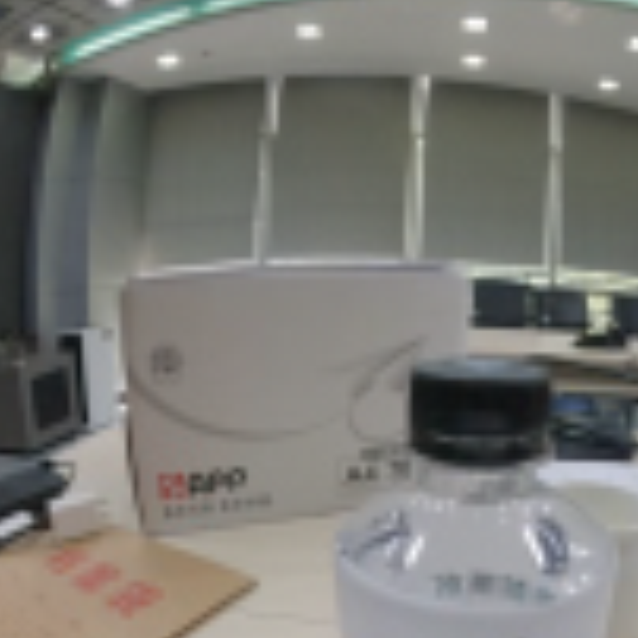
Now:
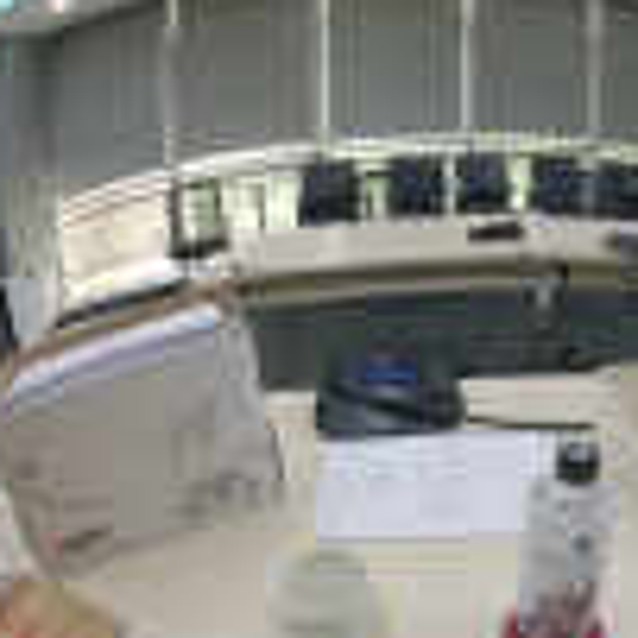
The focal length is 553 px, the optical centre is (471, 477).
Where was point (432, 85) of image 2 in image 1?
[520, 214]
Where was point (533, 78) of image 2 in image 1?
[615, 214]
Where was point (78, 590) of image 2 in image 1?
[184, 545]
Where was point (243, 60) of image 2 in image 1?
[340, 163]
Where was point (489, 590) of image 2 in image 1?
out of view
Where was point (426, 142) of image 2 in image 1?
[510, 272]
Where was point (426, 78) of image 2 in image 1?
[514, 206]
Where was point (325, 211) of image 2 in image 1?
hidden
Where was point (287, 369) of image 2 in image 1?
hidden
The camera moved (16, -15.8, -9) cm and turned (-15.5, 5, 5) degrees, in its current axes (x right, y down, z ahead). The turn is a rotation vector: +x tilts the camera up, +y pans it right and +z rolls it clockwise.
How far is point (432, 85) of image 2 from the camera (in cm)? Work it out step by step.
In image 1: (520, 214)
Lens distortion: too large to triangulate
Estimated depth ≈ 417.3 cm
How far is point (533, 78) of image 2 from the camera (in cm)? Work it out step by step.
In image 1: (615, 214)
Lens distortion: too large to triangulate
Estimated depth ≈ 435.2 cm
